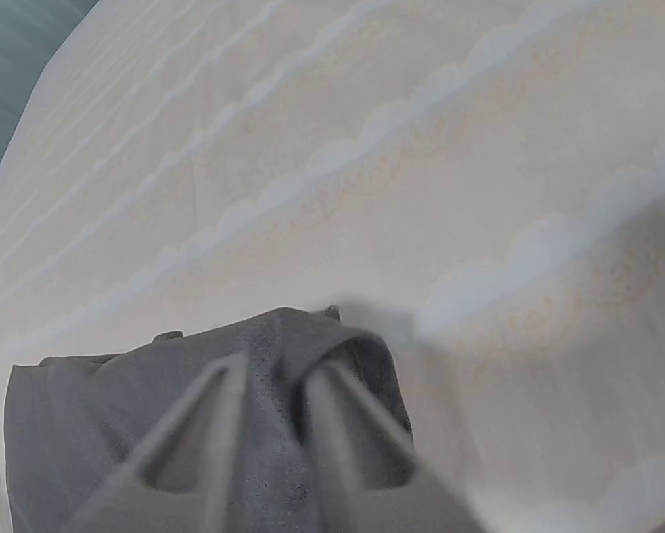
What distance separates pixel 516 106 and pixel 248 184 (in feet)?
0.418

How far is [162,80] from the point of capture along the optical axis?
0.874ft

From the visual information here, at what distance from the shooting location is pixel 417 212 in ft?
0.420

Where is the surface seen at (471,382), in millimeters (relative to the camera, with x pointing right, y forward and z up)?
(42, 107, -36)

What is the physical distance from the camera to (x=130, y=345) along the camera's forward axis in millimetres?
186

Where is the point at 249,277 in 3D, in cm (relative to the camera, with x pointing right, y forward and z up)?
(-3.7, 15.8, -0.6)

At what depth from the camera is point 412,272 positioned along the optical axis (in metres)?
0.124

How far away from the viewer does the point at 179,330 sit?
0.170 m

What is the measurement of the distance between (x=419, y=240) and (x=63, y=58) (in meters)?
1.164

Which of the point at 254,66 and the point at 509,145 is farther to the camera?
the point at 254,66

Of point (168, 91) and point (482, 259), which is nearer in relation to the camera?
point (482, 259)

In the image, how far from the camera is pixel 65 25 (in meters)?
1.049

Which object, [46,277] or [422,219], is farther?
[46,277]

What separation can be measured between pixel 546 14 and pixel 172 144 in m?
0.236

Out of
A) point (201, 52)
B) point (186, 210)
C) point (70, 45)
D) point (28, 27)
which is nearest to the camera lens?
point (186, 210)

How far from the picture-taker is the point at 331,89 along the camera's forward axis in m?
0.161

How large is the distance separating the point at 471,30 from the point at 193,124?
18.3 centimetres

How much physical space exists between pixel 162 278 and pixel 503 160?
0.583 feet

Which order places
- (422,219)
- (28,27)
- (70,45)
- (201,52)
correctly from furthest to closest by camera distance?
(28,27), (70,45), (201,52), (422,219)

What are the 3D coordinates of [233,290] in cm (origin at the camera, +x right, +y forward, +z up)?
(-4.5, 16.0, -1.2)

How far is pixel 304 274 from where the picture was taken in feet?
0.475

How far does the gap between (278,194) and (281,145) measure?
0.091 ft

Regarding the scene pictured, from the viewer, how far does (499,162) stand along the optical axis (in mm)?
116
